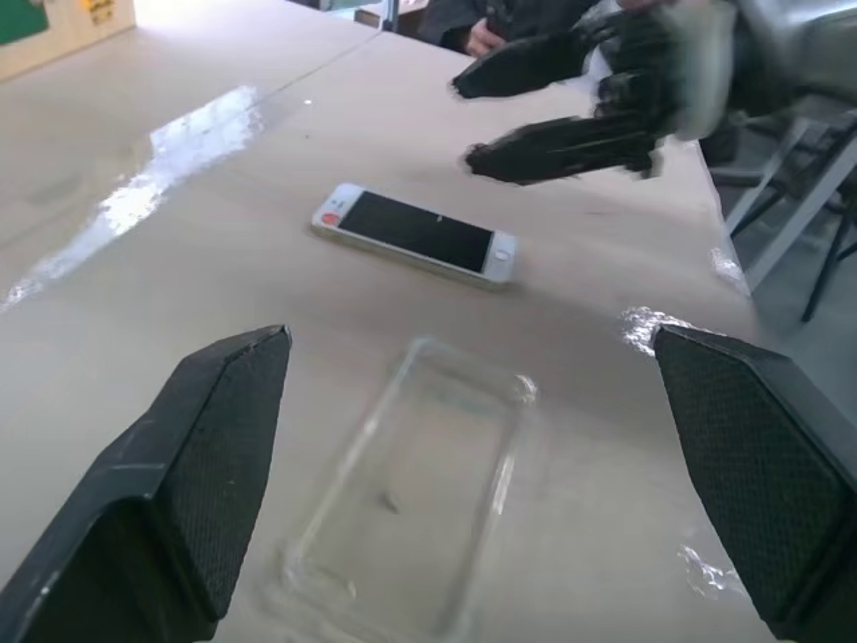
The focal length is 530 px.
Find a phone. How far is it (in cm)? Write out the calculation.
Position in the image: (414, 233)
Edges: (322, 204), (514, 267)
Size in the image = √((514 − 322)² + (267 − 204)²) = 202 px
Physical size ≈ 12.2 cm
Depth = focal length × physical size / size in the image = 530 × 12.2 / 202 = 32.0 cm
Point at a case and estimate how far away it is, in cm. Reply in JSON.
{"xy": [409, 496], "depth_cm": 19.7}
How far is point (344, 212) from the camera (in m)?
0.320
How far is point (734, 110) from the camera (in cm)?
24.1
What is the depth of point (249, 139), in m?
0.369
